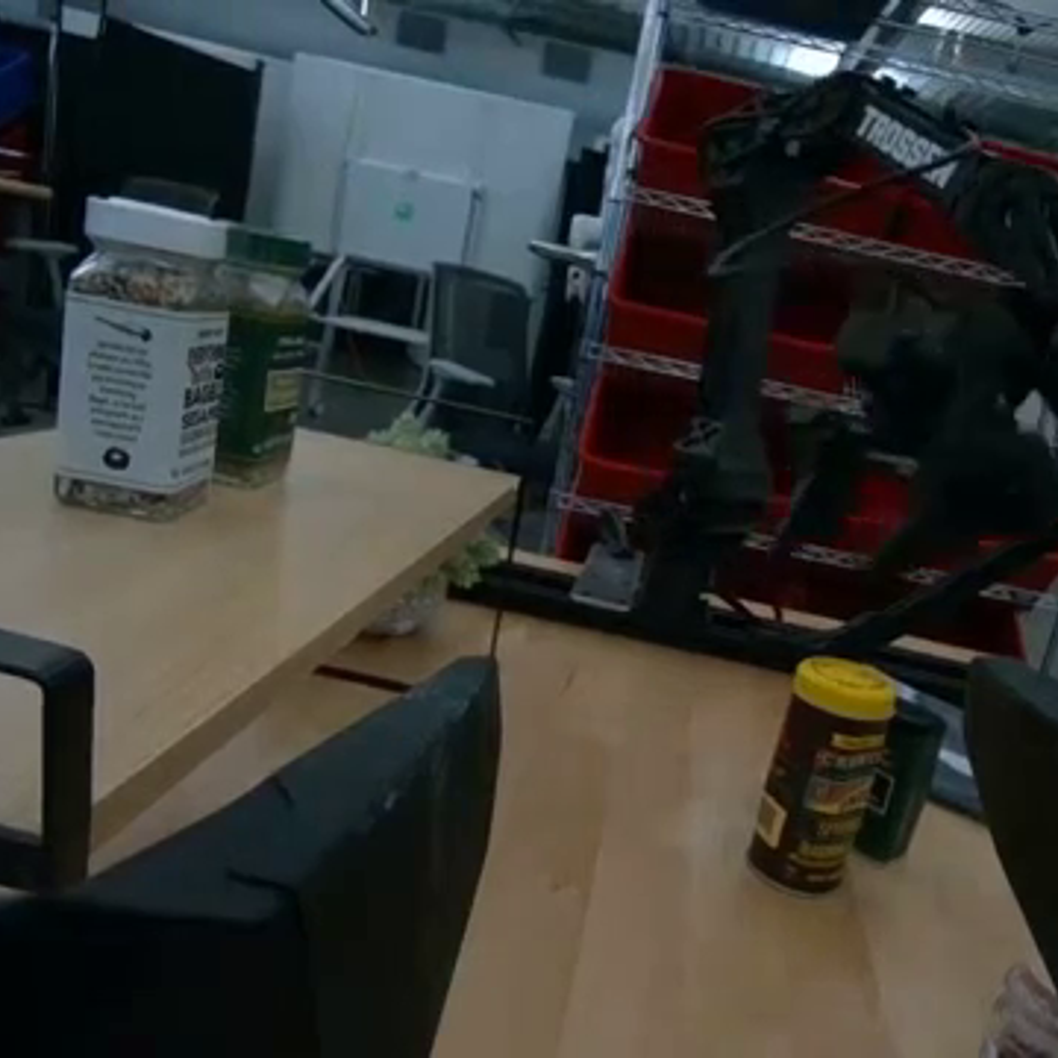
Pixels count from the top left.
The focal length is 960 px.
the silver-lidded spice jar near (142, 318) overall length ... 0.106m
